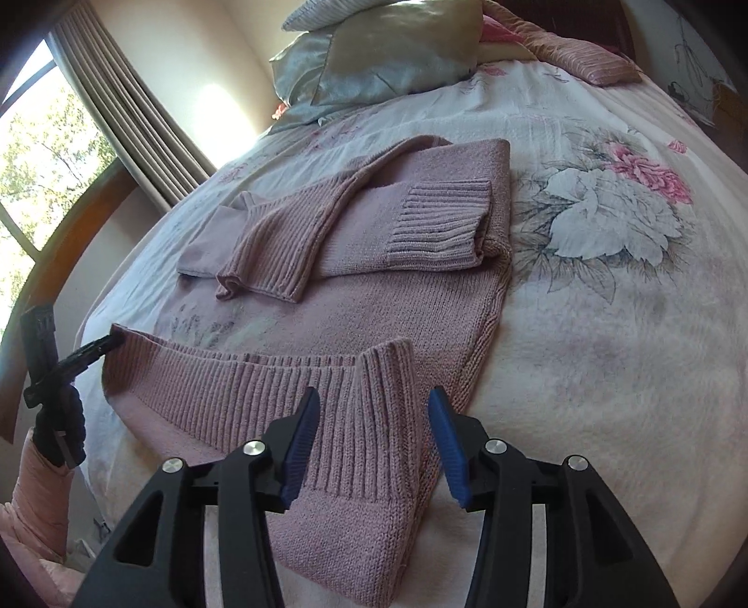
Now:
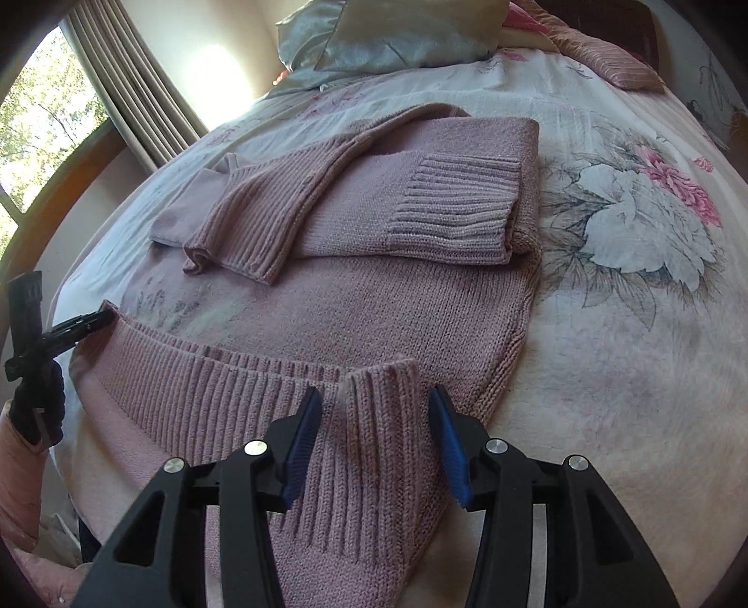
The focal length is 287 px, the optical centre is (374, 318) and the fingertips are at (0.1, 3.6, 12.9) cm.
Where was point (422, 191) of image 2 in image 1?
[412, 216]
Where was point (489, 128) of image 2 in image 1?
[465, 154]
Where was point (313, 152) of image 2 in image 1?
[321, 189]
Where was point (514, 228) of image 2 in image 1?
[486, 236]
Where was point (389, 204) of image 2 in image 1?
[387, 229]
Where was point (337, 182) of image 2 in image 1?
[344, 214]
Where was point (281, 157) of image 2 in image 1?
[293, 194]
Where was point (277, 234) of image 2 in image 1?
[299, 260]
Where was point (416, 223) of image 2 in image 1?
[408, 242]
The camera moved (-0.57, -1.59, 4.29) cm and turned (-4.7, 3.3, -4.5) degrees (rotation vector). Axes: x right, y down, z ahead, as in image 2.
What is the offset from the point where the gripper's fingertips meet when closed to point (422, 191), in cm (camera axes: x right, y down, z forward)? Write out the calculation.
In image 1: (412, 216)
Lens distortion: small
Without the rotation = (412, 216) rotated by (4.7, -3.3, 4.5) degrees = (405, 192)
Parallax in x = 405 − 422 = -17 px
Pixels from centre = 405 − 374 = 31 px
Depth = (focal length × move right − pixels from centre × move ahead) / parallax = (287 × (-0.57) − 31 × 4.29) / (-17) = (-163.59 − 132.99) / (-17) = -296.58 / (-17) = 17.4 cm
Right of the camera ≈ 3.2 cm
Down from the camera ≈ -8.4 cm
From the fingertips = (right, down, depth) − fingertips = (3.2, -8.4, 17.4) − (0.1, 3.6, 12.9) = (3.1, -12.0, 4.5) cm
Would closing now pinch that exact spot? no
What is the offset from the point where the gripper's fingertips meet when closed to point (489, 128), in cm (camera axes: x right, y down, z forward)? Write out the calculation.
In image 1: (465, 154)
Lens distortion: too large to triangulate
Estimated depth ≈ 18.3 cm
Right of the camera ≈ 9.4 cm
Down from the camera ≈ -15.5 cm
From the fingertips = (right, down, depth) − fingertips = (9.4, -15.5, 18.3) − (0.1, 3.6, 12.9) = (9.3, -19.1, 5.4) cm
Would closing now pinch that exact spot? no
